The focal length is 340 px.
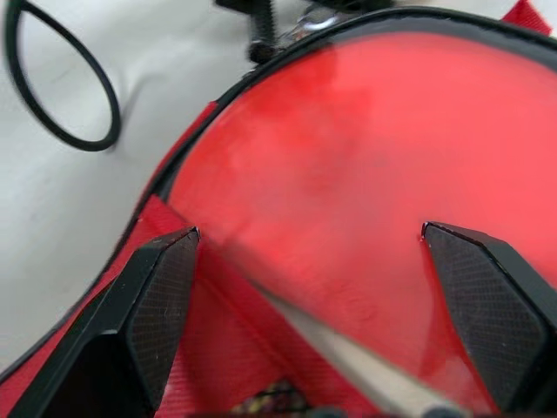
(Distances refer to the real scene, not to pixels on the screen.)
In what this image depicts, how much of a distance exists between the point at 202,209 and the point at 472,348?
8.8 cm

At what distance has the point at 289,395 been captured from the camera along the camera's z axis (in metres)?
0.081

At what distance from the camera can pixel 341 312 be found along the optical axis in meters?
0.096

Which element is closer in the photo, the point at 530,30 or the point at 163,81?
the point at 530,30

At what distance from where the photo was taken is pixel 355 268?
0.101 metres

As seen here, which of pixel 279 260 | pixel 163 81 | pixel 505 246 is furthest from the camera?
pixel 163 81

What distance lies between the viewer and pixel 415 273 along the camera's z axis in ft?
0.320

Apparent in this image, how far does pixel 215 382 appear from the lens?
0.085 m

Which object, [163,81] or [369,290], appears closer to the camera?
[369,290]

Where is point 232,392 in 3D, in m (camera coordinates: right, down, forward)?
(-0.010, 0.045, 0.083)

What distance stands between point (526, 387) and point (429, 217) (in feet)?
0.169

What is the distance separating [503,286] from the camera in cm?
6.7

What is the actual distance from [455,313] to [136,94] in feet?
0.614

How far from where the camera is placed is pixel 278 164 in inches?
4.86

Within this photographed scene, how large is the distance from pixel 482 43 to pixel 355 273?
4.22 inches

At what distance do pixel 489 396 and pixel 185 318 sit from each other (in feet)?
0.259

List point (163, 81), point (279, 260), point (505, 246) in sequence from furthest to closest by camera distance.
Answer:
point (163, 81), point (279, 260), point (505, 246)

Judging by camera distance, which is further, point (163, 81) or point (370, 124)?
point (163, 81)

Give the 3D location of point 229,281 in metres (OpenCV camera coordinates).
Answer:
(-0.013, 0.021, 0.098)

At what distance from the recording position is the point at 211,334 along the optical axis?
0.091 meters

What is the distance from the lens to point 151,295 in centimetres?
6.9

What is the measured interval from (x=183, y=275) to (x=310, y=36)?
0.418ft

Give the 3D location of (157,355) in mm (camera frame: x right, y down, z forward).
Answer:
(-24, 31, 71)
